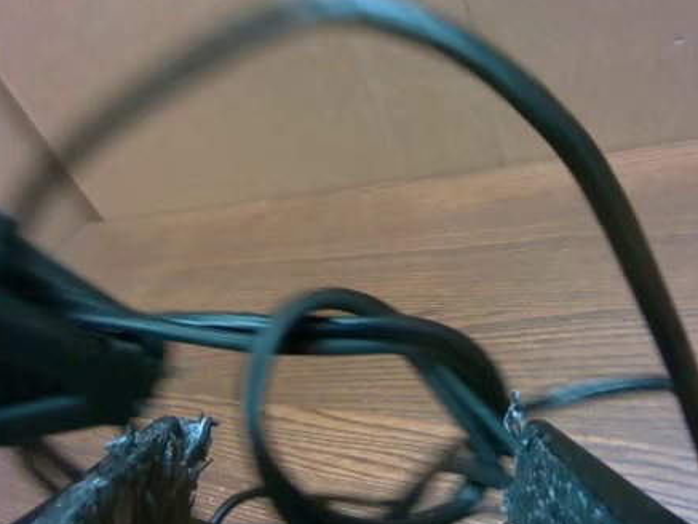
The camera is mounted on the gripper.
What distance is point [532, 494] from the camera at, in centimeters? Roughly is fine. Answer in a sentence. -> From the lens, point [532, 494] is about 9 centimeters away.
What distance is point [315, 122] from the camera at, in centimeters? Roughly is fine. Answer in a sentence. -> From the lens, point [315, 122] is about 72 centimeters away.
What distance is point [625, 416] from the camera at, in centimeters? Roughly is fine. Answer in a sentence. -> From the lens, point [625, 416] is about 35 centimeters away.
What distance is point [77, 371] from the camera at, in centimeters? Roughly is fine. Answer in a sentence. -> From the lens, point [77, 371] is about 11 centimeters away.
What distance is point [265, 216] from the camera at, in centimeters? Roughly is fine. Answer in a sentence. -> From the lens, point [265, 216] is about 80 centimeters away.
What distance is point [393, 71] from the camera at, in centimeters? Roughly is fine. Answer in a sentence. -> From the lens, point [393, 71] is about 63 centimeters away.
